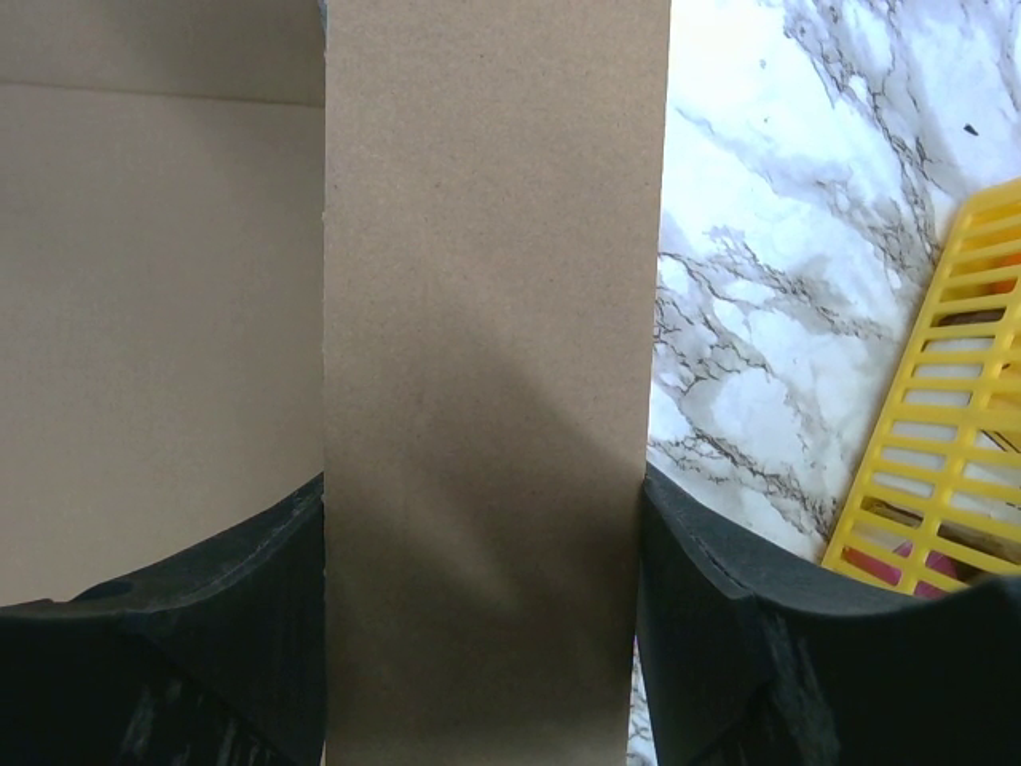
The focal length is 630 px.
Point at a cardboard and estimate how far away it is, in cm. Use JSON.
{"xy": [495, 128], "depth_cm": 10.7}
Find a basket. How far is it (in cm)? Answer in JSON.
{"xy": [930, 517], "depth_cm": 28.5}
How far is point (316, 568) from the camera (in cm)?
11.1
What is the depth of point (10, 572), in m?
0.25
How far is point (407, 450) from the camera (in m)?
0.11
